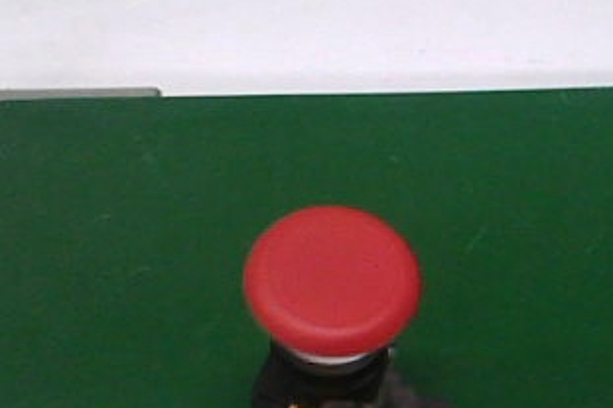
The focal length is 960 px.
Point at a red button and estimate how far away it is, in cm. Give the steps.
Position in the image: (332, 280)
Opposite edges: (245, 281), (420, 281)
Size in the image = 420 - 245 = 175 px
Real size: about 4.1 cm
Depth = focal length * real size / size in the image = 960 * 4.1 / 175 = 22.5 cm
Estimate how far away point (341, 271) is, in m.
0.23
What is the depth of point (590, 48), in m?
0.46
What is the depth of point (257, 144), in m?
0.32
